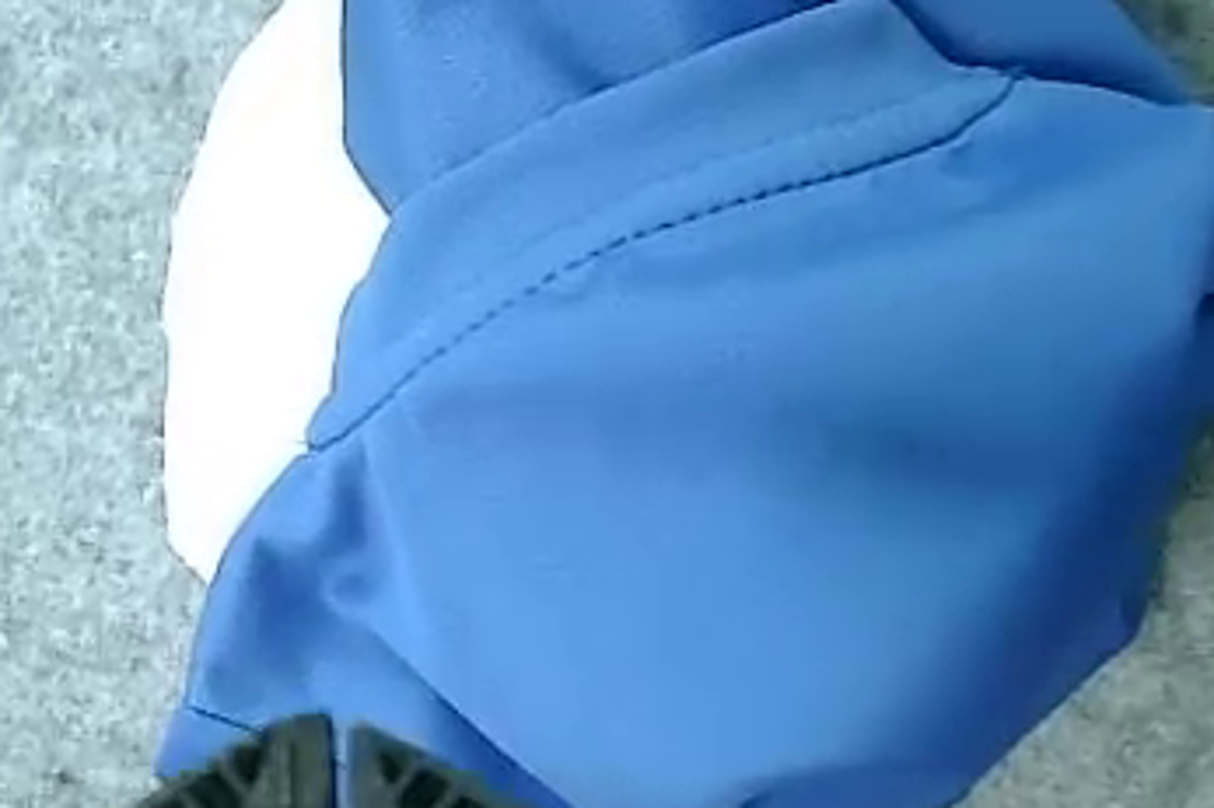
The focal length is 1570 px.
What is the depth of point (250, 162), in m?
0.249
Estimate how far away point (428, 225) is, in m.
0.213
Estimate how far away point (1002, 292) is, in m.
0.165
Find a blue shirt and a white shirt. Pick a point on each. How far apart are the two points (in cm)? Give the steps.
Blue shirt: at (781, 348), depth: about 17.7 cm
White shirt: at (250, 320), depth: about 24.6 cm
Offset in the image plane: about 6.8 cm
Depth offset = 24.6 - 17.7 = 6.9 cm
Distance = sqrt(offset in the image plane^2 + depth offset^2) = sqrt(6.8^2 + 6.9^2) = 9.7 cm
